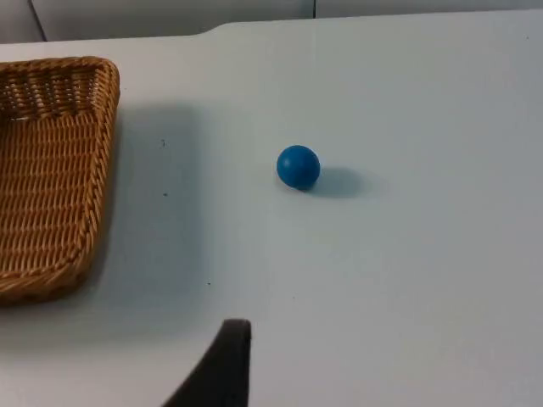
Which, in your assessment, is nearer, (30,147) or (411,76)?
(30,147)

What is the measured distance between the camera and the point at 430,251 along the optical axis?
46.7 centimetres

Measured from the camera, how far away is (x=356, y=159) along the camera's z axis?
550 millimetres

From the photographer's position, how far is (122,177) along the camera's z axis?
0.545 meters

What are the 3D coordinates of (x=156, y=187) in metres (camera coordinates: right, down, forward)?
(-0.117, -0.031, 0.533)

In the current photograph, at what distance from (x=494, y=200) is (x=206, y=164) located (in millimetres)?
292

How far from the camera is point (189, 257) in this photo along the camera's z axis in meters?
0.473

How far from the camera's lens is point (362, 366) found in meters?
0.398

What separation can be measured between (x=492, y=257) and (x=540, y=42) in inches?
15.22

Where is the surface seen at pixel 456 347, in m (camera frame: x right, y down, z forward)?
(0.144, 0.101, 0.406)

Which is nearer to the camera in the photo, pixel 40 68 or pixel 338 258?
pixel 338 258

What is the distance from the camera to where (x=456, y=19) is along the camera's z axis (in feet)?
2.412

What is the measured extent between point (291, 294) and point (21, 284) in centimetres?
21.4

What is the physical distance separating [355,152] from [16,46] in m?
0.510

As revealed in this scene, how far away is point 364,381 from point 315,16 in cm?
58.6

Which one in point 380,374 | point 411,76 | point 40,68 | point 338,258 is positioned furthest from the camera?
point 411,76

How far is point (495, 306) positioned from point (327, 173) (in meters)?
0.204

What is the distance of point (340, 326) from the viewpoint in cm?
42.1

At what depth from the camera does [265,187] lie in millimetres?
528

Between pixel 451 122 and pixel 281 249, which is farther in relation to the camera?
pixel 451 122

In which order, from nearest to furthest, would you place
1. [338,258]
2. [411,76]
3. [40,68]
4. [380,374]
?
[380,374] → [338,258] → [40,68] → [411,76]

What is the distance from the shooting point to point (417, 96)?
2.037 ft

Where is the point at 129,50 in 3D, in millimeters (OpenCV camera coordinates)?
(-193, -230, 712)
